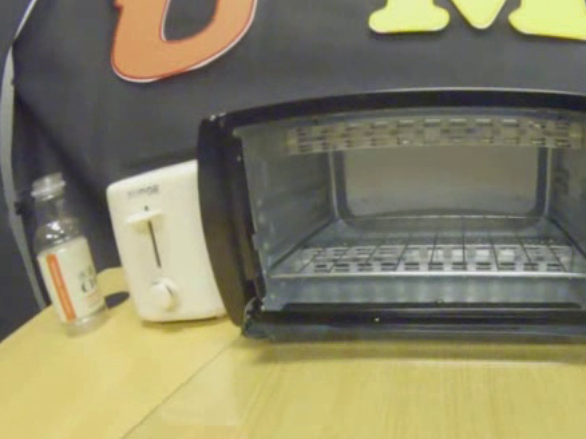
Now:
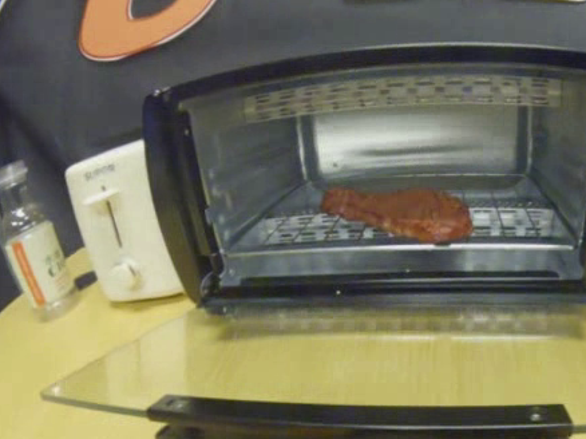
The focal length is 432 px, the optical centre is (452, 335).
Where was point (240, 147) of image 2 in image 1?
[283, 178]
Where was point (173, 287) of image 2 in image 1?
[212, 309]
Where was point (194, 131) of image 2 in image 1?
[246, 158]
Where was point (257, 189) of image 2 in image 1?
[296, 219]
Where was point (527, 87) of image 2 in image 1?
[551, 130]
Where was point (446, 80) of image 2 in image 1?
[477, 123]
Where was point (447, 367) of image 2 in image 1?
[480, 389]
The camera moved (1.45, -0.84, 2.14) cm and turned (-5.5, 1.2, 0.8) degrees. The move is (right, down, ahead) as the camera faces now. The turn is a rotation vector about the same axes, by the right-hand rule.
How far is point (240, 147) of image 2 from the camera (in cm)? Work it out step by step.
In image 1: (283, 178)
Lens distortion: too large to triangulate
Depth ≈ 26.8 cm
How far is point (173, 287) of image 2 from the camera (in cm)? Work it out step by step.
In image 1: (212, 309)
Lens distortion: too large to triangulate
Depth ≈ 31.0 cm
